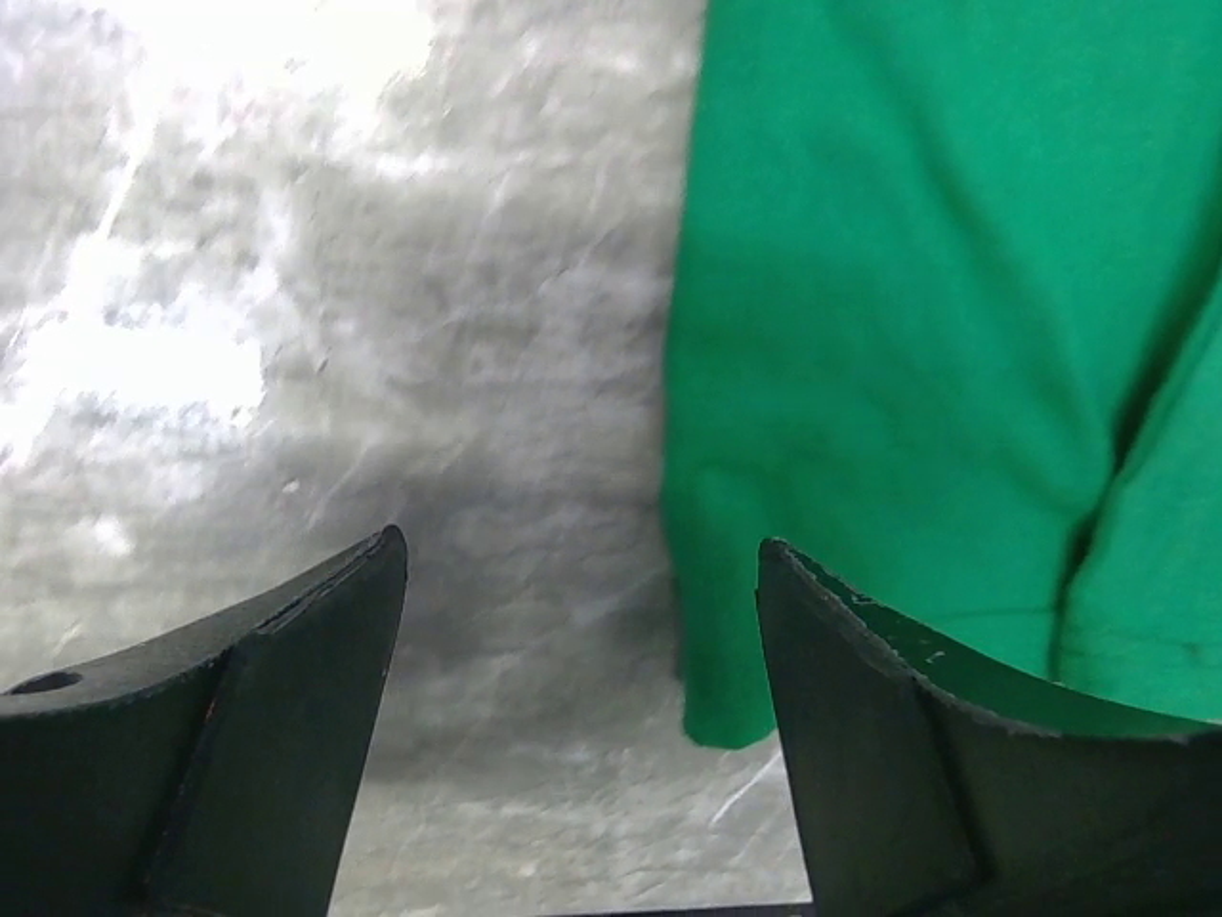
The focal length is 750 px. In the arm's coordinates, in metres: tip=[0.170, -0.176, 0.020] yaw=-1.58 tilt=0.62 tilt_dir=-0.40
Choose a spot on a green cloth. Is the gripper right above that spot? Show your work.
Green cloth: at (944, 348)
Spot straight below the gripper: (565, 527)
Offset right in the picture ~ 0.082 m
Offset up in the picture ~ 0.037 m
Picture right, in the arm's axes = (cos(yaw), sin(yaw)) = (cos(-1.58), sin(-1.58)) = (-0.009, -1.000)
Picture up, in the arm's axes = (-sin(yaw), cos(yaw)) = (1.000, -0.009)
Move = offset right * picture right + offset up * picture up = 0.082 * (-0.009, -1.000) + 0.037 * (1.000, -0.009) = (0.036, -0.082) m
New position = tip + move = (0.170, -0.176) + (0.036, -0.082) = (0.206, -0.258) m
Distance to move = sqrt(0.036**2 + (-0.082)**2) = 0.090 m
Lined up (within 0.02 m)? 0.090 >= 0.02, so no
